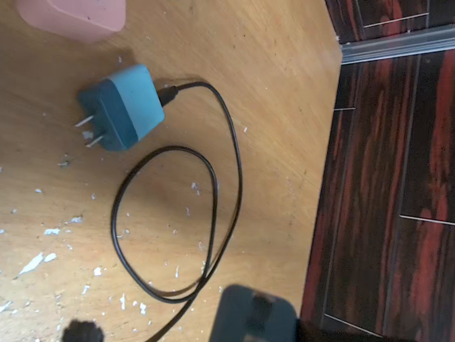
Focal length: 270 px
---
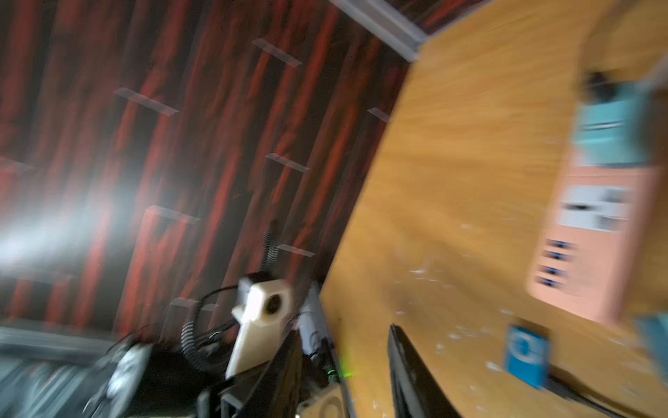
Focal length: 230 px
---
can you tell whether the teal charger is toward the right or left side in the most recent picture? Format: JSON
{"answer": "right"}

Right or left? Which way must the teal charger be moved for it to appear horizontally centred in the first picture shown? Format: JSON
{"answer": "right"}

